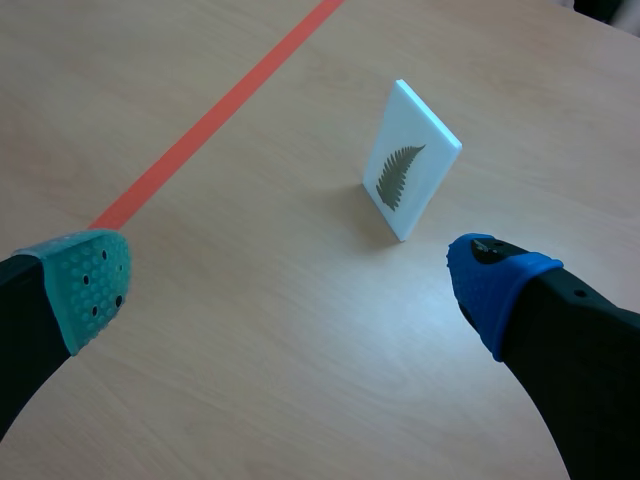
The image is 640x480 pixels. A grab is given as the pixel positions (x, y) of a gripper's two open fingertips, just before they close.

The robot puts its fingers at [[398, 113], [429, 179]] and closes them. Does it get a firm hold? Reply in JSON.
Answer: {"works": false, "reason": "too_narrow"}

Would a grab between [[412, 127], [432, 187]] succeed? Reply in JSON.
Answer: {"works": false, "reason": "finger_hits_object"}

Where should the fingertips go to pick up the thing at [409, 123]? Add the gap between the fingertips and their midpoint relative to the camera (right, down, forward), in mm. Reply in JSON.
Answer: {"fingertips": [[380, 102], [449, 189]], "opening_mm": 81, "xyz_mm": [59, -64, 264]}

